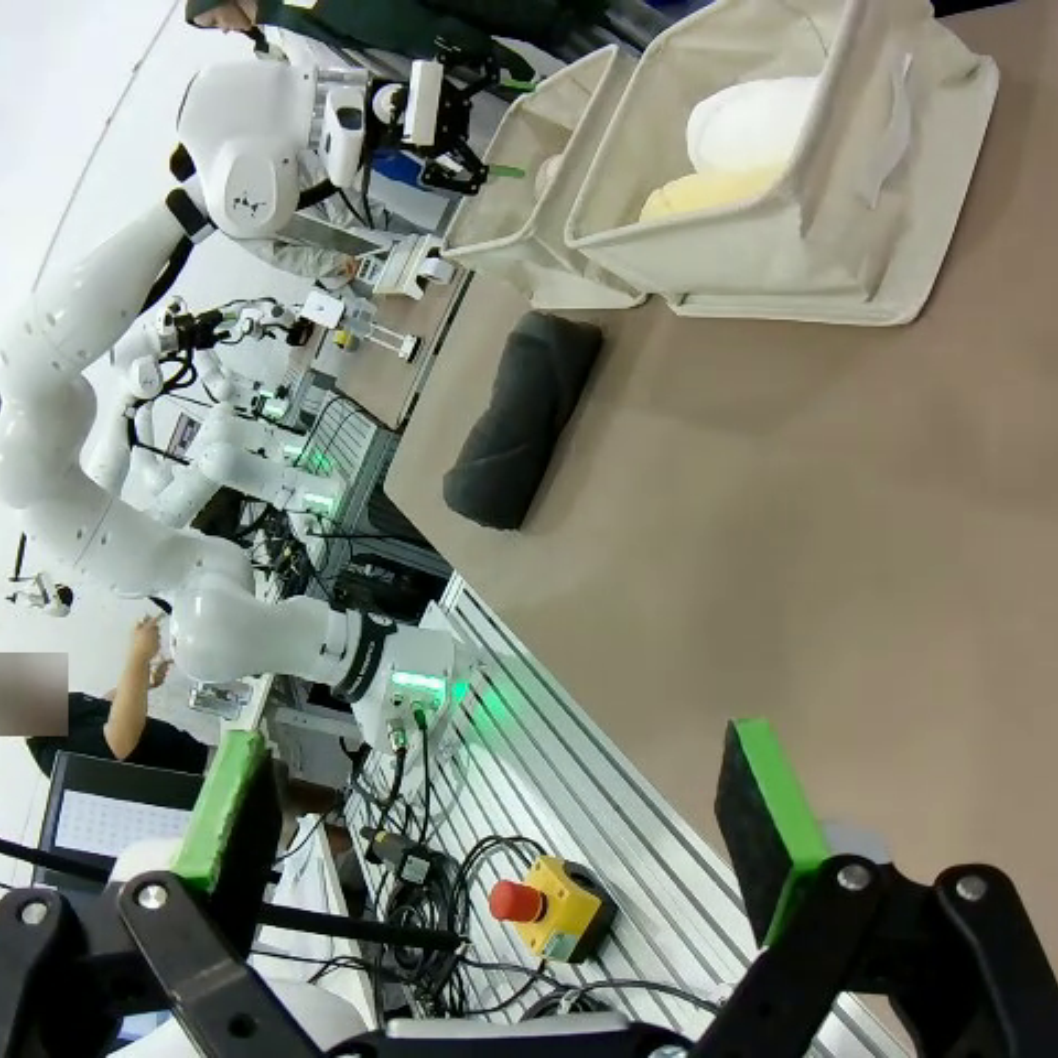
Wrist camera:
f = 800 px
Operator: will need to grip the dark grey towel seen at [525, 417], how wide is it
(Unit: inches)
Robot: 2.8
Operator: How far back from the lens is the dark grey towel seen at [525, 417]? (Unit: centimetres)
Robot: 72.9
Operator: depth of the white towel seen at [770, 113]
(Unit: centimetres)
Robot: 48.2
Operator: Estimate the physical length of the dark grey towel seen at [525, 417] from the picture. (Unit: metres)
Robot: 0.209
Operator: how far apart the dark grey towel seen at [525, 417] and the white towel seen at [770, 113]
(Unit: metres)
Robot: 0.351
